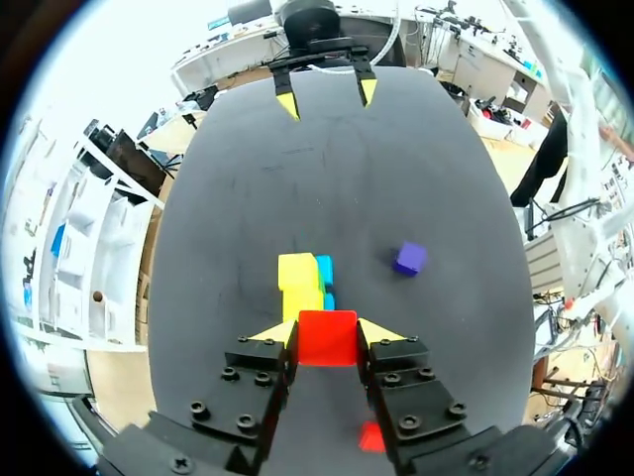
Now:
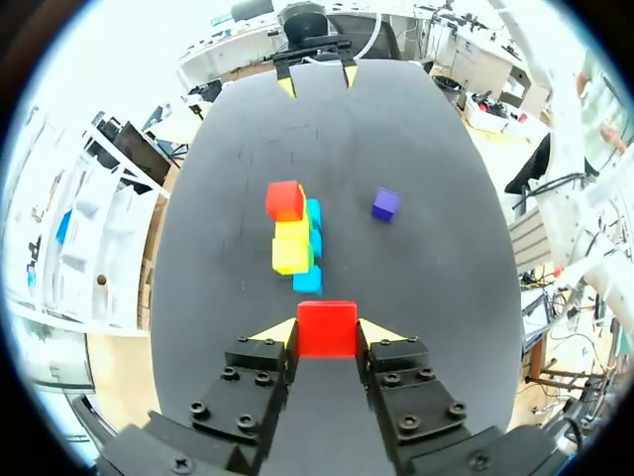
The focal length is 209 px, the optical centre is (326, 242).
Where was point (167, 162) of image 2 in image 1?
[163, 172]
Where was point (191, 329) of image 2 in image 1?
[194, 382]
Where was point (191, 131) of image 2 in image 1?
[186, 140]
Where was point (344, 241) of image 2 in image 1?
[360, 299]
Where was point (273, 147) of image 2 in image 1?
[273, 175]
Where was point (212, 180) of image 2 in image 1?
[204, 214]
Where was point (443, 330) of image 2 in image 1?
[458, 384]
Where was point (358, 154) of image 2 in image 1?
[373, 188]
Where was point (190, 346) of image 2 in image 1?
[194, 397]
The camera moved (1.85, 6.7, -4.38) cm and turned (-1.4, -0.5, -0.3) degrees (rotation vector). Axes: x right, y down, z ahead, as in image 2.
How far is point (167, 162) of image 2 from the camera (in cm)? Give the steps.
Match in image 1: (163, 172)
Lens distortion: too large to triangulate
Estimated depth ≈ 151.0 cm
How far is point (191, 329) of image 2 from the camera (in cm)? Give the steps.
Match in image 1: (194, 382)
Lens distortion: too large to triangulate
Estimated depth ≈ 27.5 cm
